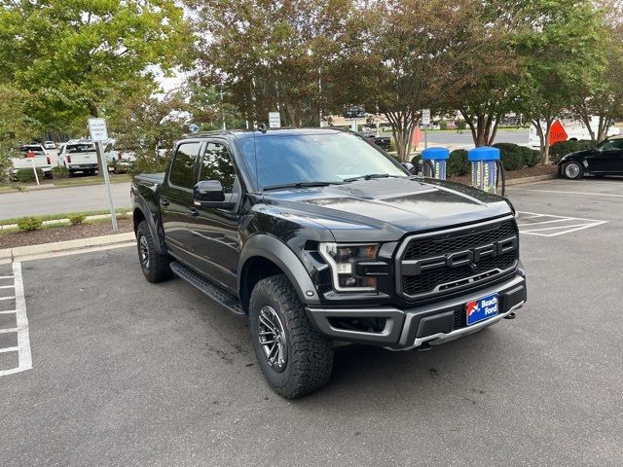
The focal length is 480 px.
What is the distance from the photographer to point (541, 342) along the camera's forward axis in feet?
13.0

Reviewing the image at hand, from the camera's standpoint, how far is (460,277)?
3.05 meters

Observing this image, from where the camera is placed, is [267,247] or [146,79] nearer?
[267,247]

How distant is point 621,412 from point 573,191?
1173 cm

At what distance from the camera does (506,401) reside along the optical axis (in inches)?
124

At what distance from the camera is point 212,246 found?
428 cm

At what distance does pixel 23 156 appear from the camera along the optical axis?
30.1ft

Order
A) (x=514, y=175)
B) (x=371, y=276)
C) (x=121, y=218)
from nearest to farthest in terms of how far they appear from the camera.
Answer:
(x=371, y=276), (x=121, y=218), (x=514, y=175)

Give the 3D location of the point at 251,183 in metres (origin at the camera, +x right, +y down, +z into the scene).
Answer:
(-0.47, -0.40, 3.78)

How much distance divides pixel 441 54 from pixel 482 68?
41.6 inches

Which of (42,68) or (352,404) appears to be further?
(42,68)

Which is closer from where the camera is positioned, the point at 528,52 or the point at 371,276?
the point at 371,276

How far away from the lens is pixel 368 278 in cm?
284

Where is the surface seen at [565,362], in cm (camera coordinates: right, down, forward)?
(191, 97, 361)

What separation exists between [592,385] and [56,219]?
1072 centimetres

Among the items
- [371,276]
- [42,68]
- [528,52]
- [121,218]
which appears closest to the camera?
[371,276]

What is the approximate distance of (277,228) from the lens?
3201 mm

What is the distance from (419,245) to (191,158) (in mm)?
2876

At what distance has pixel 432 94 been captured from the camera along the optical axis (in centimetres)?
1220

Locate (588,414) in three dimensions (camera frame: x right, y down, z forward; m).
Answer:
(1.71, 1.12, 2.96)

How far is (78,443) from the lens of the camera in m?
2.93

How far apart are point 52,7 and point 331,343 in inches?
831

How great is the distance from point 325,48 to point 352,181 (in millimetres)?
8062
